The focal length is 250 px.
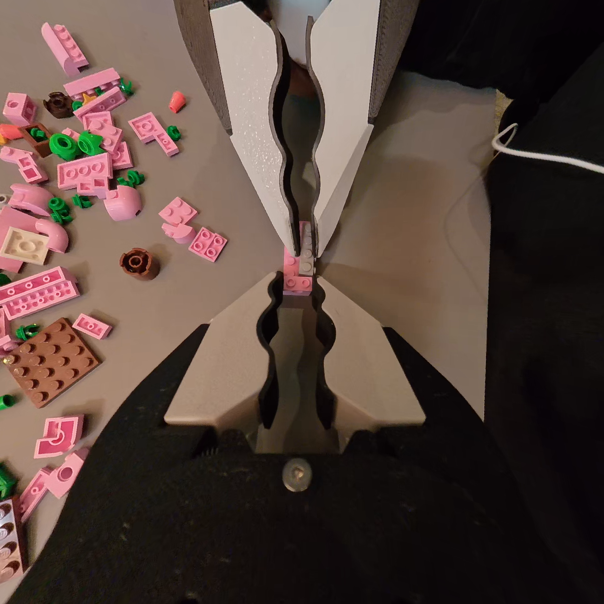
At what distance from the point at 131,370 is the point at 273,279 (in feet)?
0.295

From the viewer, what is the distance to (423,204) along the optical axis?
0.582 feet

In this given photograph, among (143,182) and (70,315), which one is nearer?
(70,315)

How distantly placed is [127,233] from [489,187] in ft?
0.814

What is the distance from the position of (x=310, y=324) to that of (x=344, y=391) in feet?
0.263

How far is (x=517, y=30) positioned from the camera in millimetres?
173

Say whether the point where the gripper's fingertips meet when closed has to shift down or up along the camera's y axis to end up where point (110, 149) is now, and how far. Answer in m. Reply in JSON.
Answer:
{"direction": "up", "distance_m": 0.077}

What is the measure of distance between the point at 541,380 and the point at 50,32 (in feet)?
1.201

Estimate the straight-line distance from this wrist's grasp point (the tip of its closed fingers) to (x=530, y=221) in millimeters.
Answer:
150

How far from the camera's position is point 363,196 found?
0.570 ft

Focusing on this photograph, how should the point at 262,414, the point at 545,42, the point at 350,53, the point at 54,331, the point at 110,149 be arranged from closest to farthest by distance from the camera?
1. the point at 262,414
2. the point at 350,53
3. the point at 54,331
4. the point at 110,149
5. the point at 545,42

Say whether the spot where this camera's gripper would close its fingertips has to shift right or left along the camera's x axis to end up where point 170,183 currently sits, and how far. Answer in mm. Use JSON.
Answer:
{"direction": "left", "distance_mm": 83}

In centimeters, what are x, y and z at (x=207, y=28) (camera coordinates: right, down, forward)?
(-3.7, -10.6, 9.8)

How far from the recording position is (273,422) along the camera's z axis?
134 millimetres

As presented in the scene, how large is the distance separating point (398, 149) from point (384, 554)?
0.218 m

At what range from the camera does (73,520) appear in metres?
0.047

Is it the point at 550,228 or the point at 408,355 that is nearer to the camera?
the point at 408,355

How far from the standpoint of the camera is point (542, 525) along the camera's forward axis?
5.40 inches

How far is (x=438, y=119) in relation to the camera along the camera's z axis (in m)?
0.196

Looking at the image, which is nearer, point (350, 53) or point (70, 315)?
point (350, 53)

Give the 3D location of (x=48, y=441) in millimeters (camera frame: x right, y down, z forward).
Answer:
(-116, 63, 116)

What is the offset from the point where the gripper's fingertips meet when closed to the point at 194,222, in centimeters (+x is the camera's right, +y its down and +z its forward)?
(-6.6, -3.5, 0.3)

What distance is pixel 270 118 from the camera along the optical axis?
0.108 m

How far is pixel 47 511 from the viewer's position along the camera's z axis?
0.116 meters

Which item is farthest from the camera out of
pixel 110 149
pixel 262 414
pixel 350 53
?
pixel 110 149

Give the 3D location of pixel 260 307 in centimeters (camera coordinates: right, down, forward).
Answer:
(-1.7, 0.2, 10.5)

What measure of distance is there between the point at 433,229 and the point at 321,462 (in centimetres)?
17.1
